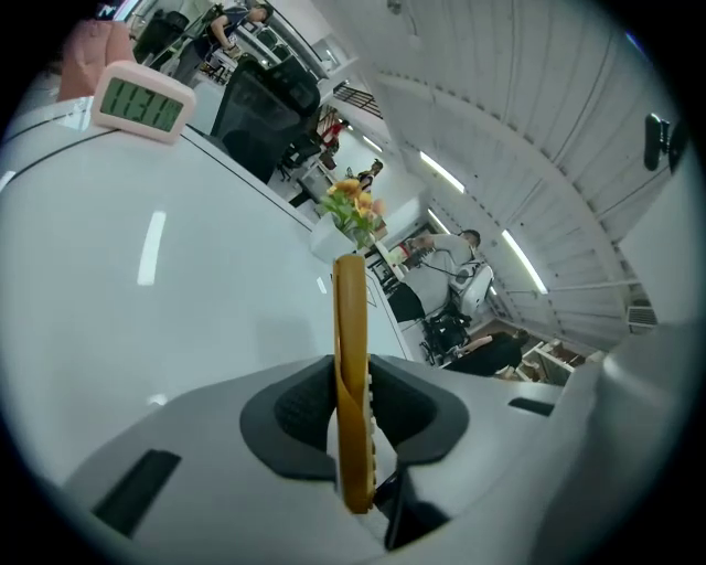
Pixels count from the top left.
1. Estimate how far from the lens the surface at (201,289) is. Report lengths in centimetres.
10.7 centimeters
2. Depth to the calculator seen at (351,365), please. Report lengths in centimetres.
9.4 centimeters
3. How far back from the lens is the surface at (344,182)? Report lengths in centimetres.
26.0 centimeters
